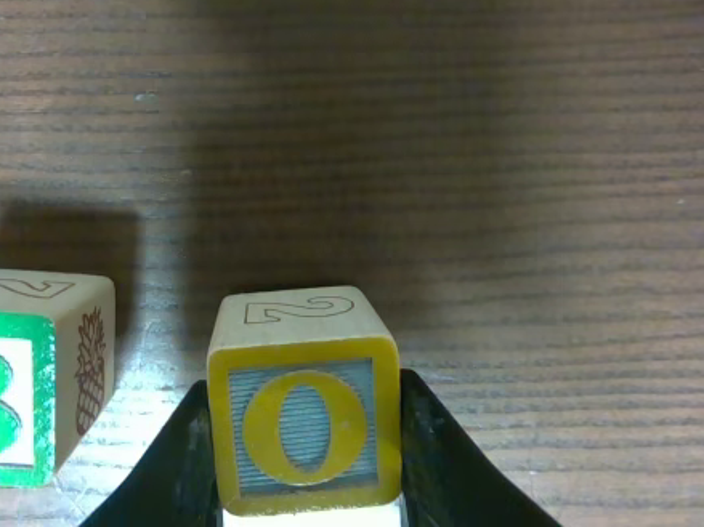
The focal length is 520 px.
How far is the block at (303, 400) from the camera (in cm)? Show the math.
True size ≈ 2.9 cm
Opposite edges: (211, 408), (398, 392)
Apparent size = √((398 − 211)² + (408 − 392)²) = 188 px
Distance from the camera = focal length × true size ÷ apparent size = 520 × 2.9 ÷ 188 = 8.0 cm
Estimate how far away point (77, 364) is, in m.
0.092
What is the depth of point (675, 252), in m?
0.113
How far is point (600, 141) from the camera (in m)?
0.110
